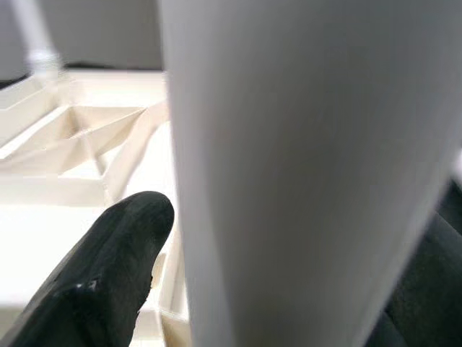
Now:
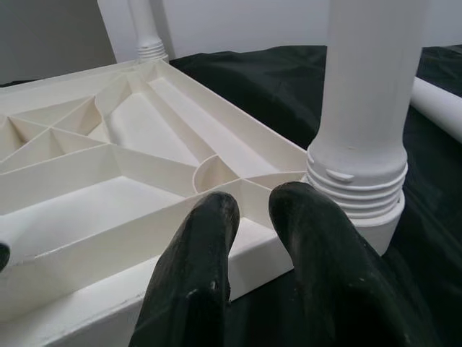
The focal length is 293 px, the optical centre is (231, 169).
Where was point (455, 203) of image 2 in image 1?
out of view
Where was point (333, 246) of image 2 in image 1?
on the gripper
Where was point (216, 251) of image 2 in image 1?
on the gripper
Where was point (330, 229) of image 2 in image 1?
on the gripper
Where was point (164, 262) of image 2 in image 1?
on the gripper
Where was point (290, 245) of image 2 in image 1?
on the gripper
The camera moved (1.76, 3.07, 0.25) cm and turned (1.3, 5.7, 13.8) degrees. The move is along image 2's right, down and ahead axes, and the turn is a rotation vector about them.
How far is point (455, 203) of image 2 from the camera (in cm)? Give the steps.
Match in image 1: out of view, so can't triangulate
Estimated depth: about 17.5 cm
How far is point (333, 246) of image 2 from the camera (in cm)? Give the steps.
Match in image 1: it moves with the camera, so can't triangulate
Estimated depth: about 6.3 cm
